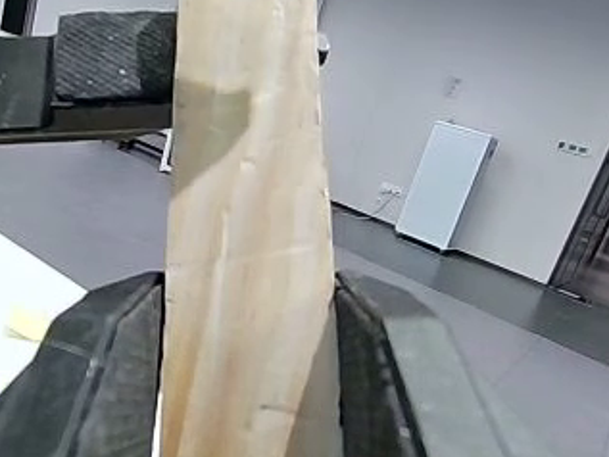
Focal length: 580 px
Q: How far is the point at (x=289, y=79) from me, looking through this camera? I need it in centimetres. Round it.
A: 10 cm or so.
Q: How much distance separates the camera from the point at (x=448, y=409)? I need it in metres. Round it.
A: I'd estimate 0.06 m.
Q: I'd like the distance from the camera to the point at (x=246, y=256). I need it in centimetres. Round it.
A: It's roughly 9 cm from the lens.
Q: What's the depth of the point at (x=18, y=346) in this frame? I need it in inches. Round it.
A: That's 19 in.
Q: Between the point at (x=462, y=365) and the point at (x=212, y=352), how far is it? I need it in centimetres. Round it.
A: Roughly 4 cm.
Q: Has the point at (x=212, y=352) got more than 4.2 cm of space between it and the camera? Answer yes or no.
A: yes
